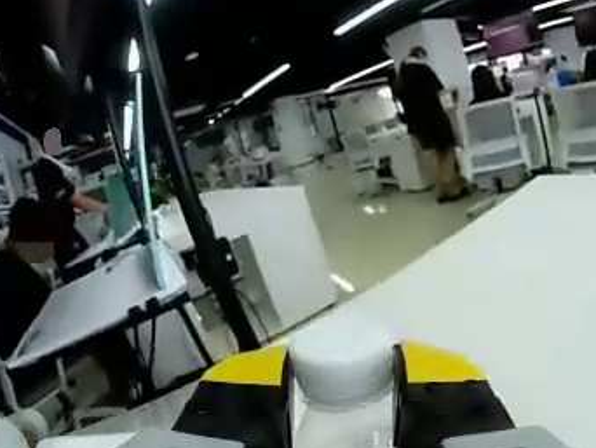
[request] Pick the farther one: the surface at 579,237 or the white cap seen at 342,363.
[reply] The surface at 579,237
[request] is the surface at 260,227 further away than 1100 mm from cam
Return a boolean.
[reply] True
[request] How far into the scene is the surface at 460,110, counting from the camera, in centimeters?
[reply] About 235.9 cm
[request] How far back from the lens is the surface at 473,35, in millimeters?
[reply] About 4469 mm
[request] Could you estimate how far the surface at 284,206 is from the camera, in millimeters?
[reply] About 1999 mm
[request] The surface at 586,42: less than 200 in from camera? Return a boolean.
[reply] True
